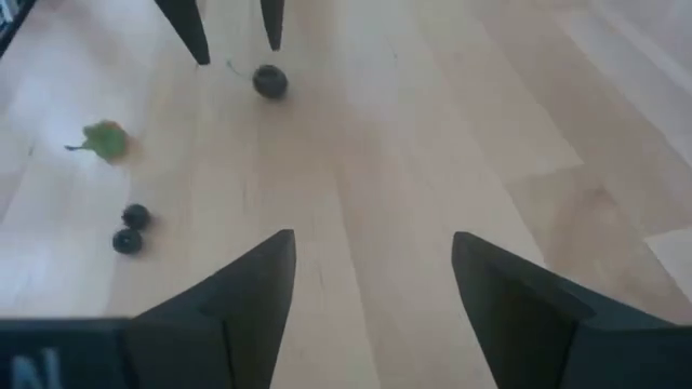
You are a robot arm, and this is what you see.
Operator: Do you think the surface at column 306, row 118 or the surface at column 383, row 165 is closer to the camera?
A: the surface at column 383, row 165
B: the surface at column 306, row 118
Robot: A
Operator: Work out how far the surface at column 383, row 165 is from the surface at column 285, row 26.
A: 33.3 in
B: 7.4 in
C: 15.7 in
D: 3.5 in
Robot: B
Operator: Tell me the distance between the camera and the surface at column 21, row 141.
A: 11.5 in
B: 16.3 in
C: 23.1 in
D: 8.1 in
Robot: A
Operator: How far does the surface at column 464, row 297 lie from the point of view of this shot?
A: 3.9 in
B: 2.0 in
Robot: A
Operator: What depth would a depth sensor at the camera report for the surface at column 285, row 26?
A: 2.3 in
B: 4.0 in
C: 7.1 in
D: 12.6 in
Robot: D
